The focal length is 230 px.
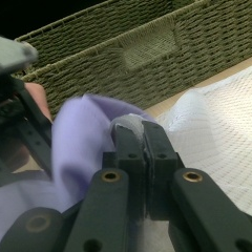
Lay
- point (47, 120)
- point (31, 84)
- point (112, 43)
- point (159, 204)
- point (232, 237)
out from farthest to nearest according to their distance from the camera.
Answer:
point (112, 43) → point (31, 84) → point (47, 120) → point (159, 204) → point (232, 237)

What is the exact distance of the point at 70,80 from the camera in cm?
30.1

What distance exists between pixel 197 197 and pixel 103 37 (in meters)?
0.531

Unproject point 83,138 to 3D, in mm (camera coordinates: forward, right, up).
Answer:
(101, -19, -5)

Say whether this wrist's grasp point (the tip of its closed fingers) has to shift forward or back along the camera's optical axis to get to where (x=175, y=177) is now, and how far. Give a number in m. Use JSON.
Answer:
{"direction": "back", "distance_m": 0.042}

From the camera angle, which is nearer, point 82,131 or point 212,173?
point 82,131

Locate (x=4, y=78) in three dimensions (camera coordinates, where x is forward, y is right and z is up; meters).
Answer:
(0.147, -0.080, 0.032)

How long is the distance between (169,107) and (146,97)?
0.039m

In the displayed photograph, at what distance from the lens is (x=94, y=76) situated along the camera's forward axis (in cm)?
31.1

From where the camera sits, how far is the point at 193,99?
344 mm

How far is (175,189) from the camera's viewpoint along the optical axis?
0.229 ft

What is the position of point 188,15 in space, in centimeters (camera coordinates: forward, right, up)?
(31.4, 8.5, 15.2)

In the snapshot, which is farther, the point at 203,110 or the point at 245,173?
the point at 203,110

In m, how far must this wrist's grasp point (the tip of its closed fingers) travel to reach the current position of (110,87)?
0.225

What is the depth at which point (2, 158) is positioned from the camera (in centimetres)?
16.1

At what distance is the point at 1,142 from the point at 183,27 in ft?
0.907

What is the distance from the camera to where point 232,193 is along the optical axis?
223 millimetres

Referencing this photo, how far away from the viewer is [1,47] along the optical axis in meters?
0.119

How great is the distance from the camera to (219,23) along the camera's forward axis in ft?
1.106

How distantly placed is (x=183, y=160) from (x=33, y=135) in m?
0.172

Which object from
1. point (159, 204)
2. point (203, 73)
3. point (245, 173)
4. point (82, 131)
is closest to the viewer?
point (159, 204)

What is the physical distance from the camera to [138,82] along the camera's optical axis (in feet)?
1.112

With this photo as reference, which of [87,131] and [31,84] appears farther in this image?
[31,84]

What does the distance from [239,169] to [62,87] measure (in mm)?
232

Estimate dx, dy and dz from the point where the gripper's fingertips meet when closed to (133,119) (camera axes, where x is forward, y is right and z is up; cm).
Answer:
(0.1, -0.1, 1.0)

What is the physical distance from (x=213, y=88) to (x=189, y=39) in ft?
0.271

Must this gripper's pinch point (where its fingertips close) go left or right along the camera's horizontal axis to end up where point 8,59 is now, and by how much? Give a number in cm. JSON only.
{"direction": "left", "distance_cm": 6.7}
